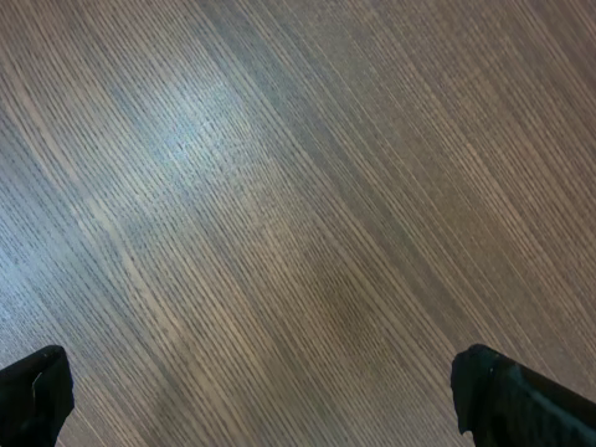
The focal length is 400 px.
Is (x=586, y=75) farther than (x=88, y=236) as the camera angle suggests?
Yes

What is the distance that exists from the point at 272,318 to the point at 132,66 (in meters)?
0.145

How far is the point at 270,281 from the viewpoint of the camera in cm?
20.4

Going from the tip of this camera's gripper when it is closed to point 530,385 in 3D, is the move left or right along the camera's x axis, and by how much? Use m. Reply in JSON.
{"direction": "right", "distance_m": 0.049}

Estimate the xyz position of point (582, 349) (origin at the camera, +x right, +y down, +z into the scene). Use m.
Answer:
(0.153, 0.068, 0.225)

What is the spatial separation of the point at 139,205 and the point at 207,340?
3.00 inches

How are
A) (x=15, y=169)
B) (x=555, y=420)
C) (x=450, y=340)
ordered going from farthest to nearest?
1. (x=450, y=340)
2. (x=15, y=169)
3. (x=555, y=420)

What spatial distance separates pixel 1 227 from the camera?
188 mm

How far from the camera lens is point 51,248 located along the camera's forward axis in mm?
191

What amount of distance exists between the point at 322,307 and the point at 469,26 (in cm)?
16.7

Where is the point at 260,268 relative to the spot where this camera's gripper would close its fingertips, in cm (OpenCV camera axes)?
(-1.2, -1.1, 10.9)

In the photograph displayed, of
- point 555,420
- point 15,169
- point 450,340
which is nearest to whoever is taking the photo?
point 555,420

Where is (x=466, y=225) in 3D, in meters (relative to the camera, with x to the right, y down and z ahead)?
(0.088, 0.001, 0.218)

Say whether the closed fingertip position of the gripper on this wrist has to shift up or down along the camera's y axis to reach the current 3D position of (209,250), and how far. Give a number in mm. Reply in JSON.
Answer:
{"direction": "up", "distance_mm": 20}

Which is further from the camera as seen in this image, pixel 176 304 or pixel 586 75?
pixel 586 75

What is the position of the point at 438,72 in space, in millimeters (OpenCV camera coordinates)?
(74, -79, 216)

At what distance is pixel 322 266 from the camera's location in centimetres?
20.8

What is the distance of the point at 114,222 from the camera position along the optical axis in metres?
0.195

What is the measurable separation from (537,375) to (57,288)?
199 mm

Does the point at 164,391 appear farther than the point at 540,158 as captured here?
No

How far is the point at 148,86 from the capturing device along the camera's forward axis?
197 mm

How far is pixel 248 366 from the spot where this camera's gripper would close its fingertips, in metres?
0.116

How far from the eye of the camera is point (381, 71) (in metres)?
0.213

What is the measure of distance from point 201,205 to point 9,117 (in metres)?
0.104

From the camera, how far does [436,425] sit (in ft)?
0.704

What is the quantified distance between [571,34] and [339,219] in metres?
0.162

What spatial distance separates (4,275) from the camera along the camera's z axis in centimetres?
18.8
